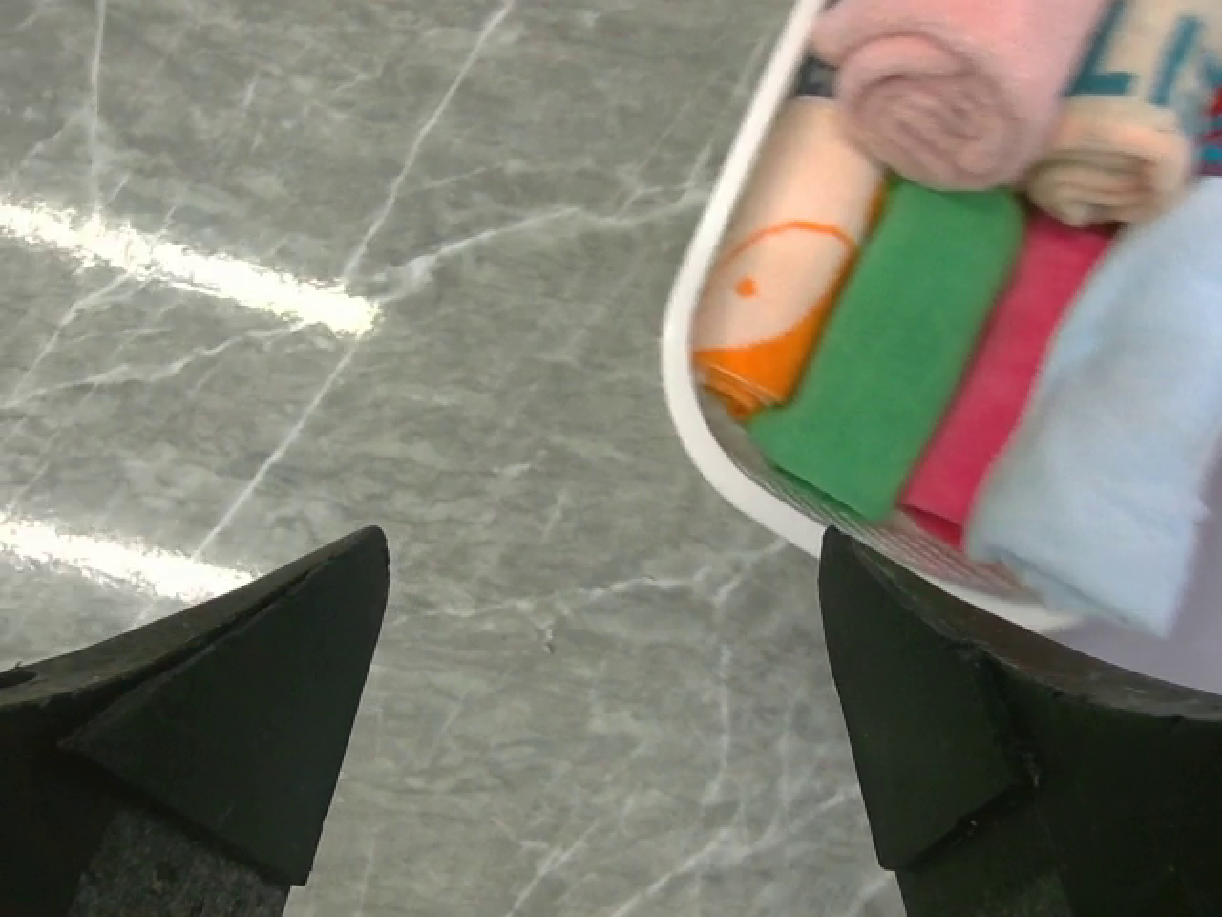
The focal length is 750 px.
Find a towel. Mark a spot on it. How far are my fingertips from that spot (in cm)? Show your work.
Where the fingertips would meet: pixel (599, 548), depth ≈ 14.9 cm
Towel: pixel (1093, 507), depth ≈ 27.3 cm
Forward = object depth − fingertip depth = 27.3 − 14.9 = 12.4 cm
Right of the fingertips ≈ 17.7 cm
Down from the fingertips ≈ 0.1 cm
Distance = √(forward² + right² + down²) = √(12.4² + 17.7² + 0.1²) = 21.6 cm
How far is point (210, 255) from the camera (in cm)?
33.8
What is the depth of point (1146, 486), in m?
0.271
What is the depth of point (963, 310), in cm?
32.4
